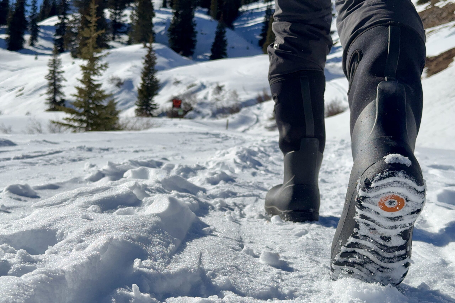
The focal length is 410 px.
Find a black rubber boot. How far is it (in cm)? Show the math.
Location: (382, 157)
Endpoints: (373, 281), (391, 25)
Apparent span = √((391 - 373)² + (281 - 25)²) = 257 px
Physical span ≈ 44.0 cm
Distance = focal length × physical span / apparent span = 410 × 44.0 / 257 = 70.2 cm
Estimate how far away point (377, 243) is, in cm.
67.3
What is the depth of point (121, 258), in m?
0.698
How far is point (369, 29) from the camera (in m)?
0.803
